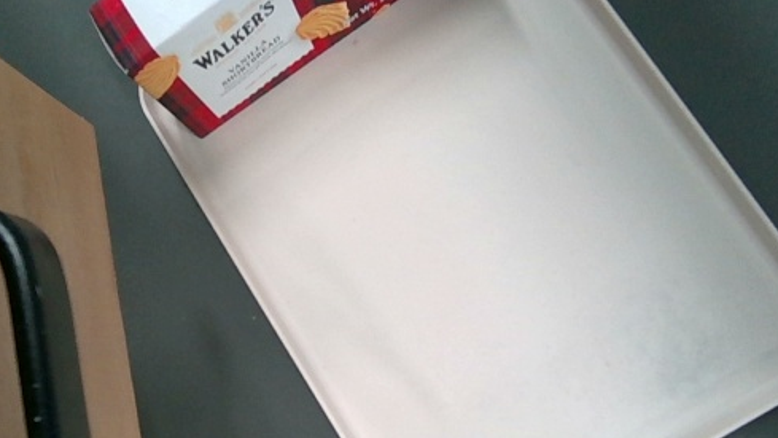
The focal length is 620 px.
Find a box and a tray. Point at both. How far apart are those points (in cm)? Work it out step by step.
Box: pixel (242, 2), depth ≈ 30.6 cm
Tray: pixel (522, 281), depth ≈ 36.4 cm
Gap in the image plane ≈ 21.0 cm
Depth gap = 36.4 - 30.6 = 5.8 cm
Total distance = √(gap in the image plane² + depth gap²) = √(21.0² + 5.8²) = 21.8 cm
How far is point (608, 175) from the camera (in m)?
0.36
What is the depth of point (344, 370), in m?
0.38
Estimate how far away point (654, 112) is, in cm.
35.6
